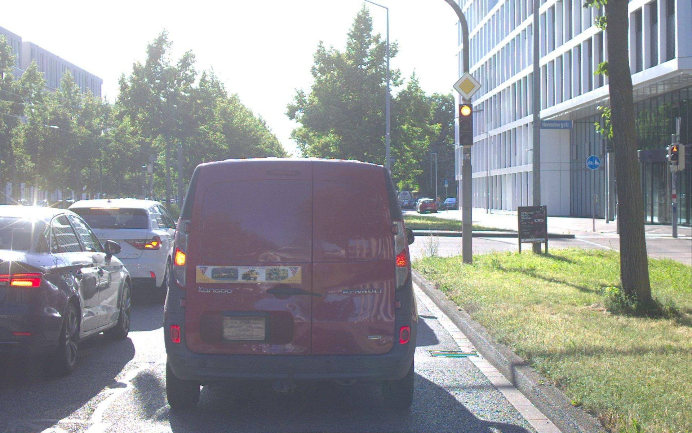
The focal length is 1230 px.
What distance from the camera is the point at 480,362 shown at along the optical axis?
38.5 feet

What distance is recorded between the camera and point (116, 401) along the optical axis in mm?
9023

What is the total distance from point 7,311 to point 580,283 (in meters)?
11.7

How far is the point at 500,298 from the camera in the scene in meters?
16.3

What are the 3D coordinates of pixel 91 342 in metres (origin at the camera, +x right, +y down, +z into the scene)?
(-2.22, 1.13, 10.84)

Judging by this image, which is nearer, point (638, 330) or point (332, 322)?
point (332, 322)

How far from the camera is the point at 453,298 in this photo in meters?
17.0

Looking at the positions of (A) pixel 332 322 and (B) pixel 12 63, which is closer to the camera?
(A) pixel 332 322

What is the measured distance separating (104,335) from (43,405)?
8.32 ft

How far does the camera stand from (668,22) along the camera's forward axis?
54622mm

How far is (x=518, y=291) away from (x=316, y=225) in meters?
9.70

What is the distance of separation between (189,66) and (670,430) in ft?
206

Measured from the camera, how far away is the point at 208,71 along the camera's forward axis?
229 feet

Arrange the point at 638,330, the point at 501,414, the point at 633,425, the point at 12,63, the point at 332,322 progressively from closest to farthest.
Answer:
the point at 633,425 → the point at 332,322 → the point at 501,414 → the point at 638,330 → the point at 12,63

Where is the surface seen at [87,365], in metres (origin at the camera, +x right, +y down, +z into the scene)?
(-2.29, 1.36, 11.03)

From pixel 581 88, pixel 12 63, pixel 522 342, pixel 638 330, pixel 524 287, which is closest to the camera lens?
pixel 522 342

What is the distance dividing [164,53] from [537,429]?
207ft

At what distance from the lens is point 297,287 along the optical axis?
819 centimetres

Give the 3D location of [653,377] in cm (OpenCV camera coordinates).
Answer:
(235, 125, 938)

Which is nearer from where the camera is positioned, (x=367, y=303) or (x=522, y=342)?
(x=367, y=303)

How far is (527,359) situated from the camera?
35.5ft

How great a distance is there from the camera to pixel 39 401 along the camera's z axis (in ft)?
30.0

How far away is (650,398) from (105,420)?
3704 mm
